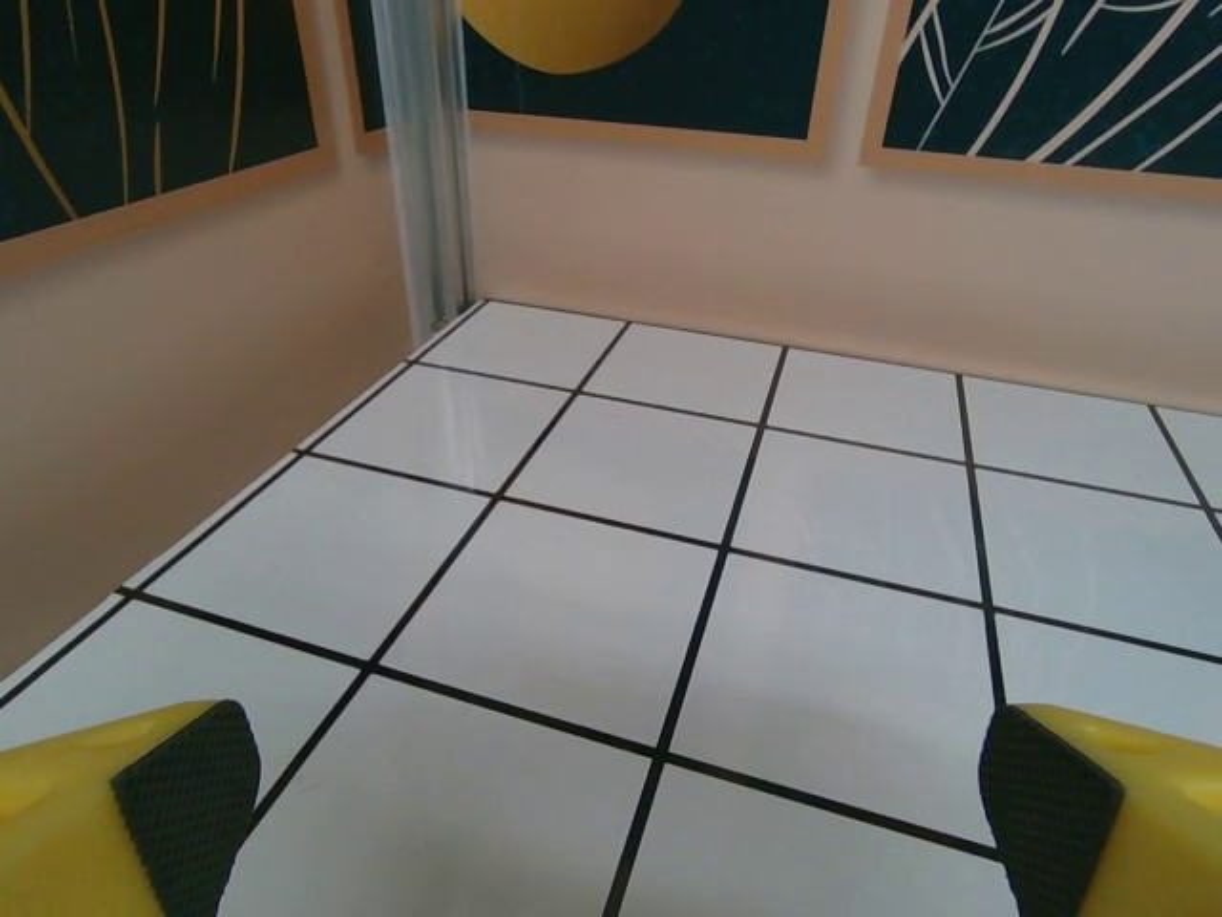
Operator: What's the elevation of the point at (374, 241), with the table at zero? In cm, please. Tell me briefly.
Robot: The point at (374, 241) is 5.1 cm above the table.
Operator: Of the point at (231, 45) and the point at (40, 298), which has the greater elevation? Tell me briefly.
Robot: The one that's higher is the point at (231, 45).
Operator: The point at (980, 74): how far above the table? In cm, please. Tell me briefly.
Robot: The point at (980, 74) is 15.3 cm above the table.
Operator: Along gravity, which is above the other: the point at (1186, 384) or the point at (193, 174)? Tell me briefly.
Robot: The one that's higher is the point at (193, 174).
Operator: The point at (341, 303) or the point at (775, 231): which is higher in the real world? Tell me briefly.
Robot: Of the point at (341, 303) and the point at (775, 231), the point at (775, 231) is higher.
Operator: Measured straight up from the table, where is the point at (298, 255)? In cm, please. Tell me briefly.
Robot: Measured up from the table, the point at (298, 255) is at 6.3 cm.
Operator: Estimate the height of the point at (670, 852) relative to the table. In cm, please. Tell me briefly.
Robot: The point at (670, 852) is 0.0 cm above the table.
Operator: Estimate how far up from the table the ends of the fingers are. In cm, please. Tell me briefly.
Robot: The tool tip's height over the table is 11.7 cm.
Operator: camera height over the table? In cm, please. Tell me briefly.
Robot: The camera is 19.8 cm above the table.
